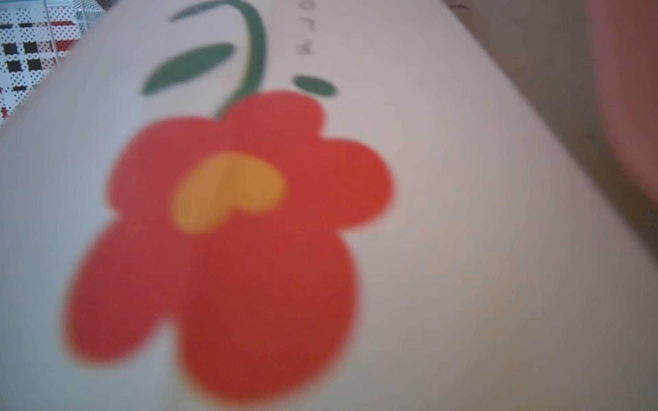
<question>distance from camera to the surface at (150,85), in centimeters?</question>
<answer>6.7 centimeters</answer>
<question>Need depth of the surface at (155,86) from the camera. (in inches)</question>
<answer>2.6 inches</answer>
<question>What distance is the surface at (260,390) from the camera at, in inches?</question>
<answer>1.7 inches</answer>
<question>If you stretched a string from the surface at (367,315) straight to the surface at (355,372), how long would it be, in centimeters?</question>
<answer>1.1 centimeters</answer>
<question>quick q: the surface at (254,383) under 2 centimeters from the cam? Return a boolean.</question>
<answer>False</answer>
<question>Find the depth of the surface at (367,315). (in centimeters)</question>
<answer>4.6 centimeters</answer>
